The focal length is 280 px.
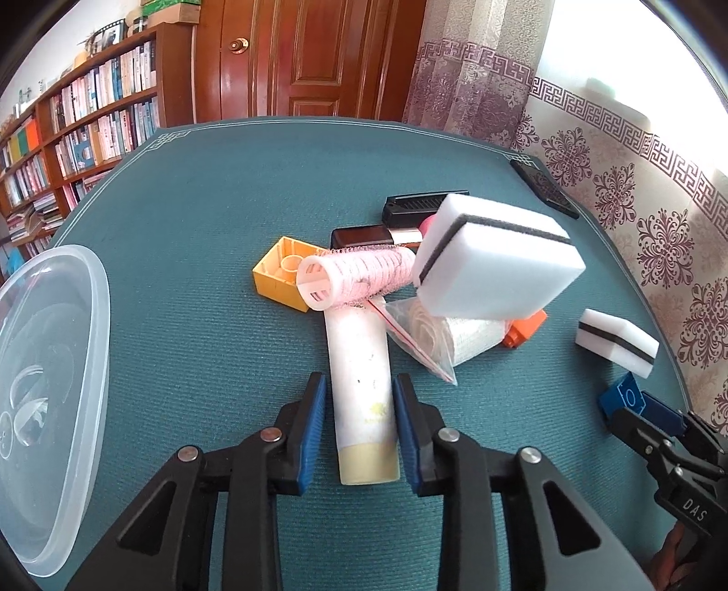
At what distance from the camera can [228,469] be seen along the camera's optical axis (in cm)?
6.5

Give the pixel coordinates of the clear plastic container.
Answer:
[54, 363]

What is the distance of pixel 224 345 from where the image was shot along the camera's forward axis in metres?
0.132

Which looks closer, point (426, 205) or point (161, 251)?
point (161, 251)

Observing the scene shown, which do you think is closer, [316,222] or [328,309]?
[328,309]

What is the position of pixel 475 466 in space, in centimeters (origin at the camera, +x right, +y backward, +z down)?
(3.1, -6.2, 4.2)

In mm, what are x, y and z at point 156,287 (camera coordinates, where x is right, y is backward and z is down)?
(-132, -147, -15)

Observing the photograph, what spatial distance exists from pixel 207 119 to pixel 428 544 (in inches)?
52.36

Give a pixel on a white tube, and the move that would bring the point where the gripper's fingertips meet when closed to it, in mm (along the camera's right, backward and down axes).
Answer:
(359,363), offset (1, 16, -13)

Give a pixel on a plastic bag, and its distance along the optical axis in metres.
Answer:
[436,331], 0.116 metres

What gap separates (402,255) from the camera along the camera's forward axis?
0.141 metres

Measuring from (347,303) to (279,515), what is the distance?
0.330 ft

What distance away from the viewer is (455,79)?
39.3 centimetres

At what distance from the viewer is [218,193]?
21.9 centimetres

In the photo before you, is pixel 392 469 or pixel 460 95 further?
pixel 460 95

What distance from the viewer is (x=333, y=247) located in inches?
6.55

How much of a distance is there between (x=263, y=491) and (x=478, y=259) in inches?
3.55

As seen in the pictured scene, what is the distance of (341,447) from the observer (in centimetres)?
10.2

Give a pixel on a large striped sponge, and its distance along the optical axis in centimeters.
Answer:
(495, 267), 8.6 centimeters

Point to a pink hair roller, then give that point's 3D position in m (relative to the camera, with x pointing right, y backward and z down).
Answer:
(359, 282), at (0.000, -0.120, -0.012)

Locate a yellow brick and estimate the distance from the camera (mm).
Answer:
[279, 277], 141 mm

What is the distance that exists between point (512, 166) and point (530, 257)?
1.451 feet

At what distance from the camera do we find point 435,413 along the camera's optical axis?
0.304 ft
